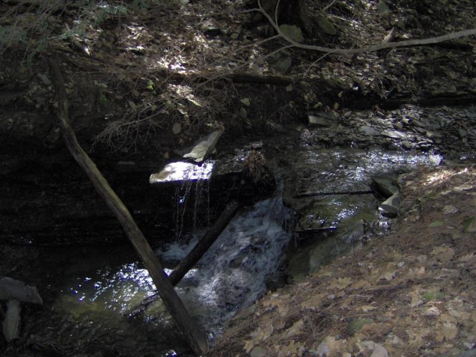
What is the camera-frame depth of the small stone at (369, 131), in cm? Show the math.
Edge pixels: (359, 129), (379, 132)
Real size across the line of sight ≈ 31.2 cm
Apparent size = √((379 − 359)² + (132 − 129)²) = 20 px
Focal length ≈ 440 px
Distance = focal length × real size / apparent size = 440 × 31.2 / 20 = 686.4 cm
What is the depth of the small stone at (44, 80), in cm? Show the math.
Edge pixels: (39, 72), (49, 86)
Real size across the line of sight ≈ 23.1 cm
Apparent size = √((49 − 39)² + (86 − 72)²) = 17 px
Distance = focal length × real size / apparent size = 440 × 23.1 / 17 = 597.9 cm
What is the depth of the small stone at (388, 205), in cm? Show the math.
Edge pixels: (394, 192), (394, 217)
Real size across the line of sight ≈ 27.6 cm
Apparent size = 217 − 192 = 25 px
Distance = focal length × real size / apparent size = 440 × 27.6 / 25 = 485.8 cm
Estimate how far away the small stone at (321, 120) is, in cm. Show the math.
Edge pixels: (307, 117), (332, 122)
Real size across the line of sight ≈ 37.7 cm
Apparent size = √((332 − 307)² + (122 − 117)²) = 25 px
Distance = focal length × real size / apparent size = 440 × 37.7 / 25 = 663.5 cm
